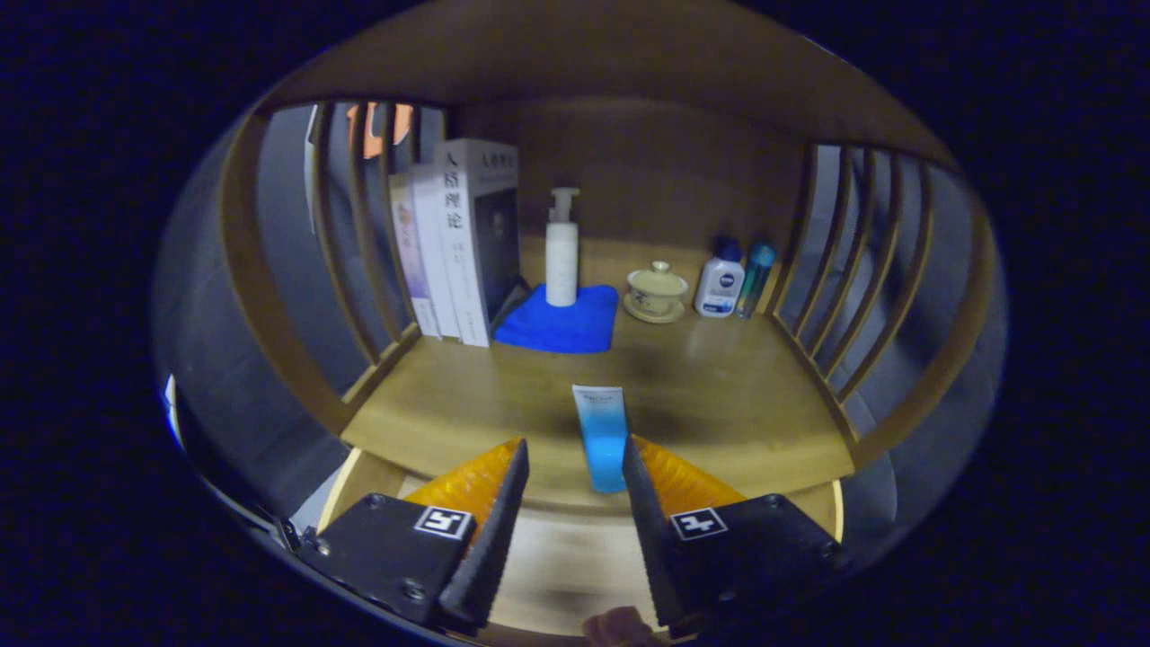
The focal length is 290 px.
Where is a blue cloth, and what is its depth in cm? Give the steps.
Position in the image: (549, 329)
Edges: (506, 317), (613, 320)
Apparent size = √((613 - 506)² + (320 - 317)²) = 107 px
True size ≈ 13.1 cm
Depth = focal length · true size / apparent size = 290 · 13.1 / 107 = 35.5 cm
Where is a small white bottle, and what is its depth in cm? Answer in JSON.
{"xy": [720, 279], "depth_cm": 36.7}
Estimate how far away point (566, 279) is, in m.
0.38
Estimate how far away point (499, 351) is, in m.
0.32
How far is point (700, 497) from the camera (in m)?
0.08
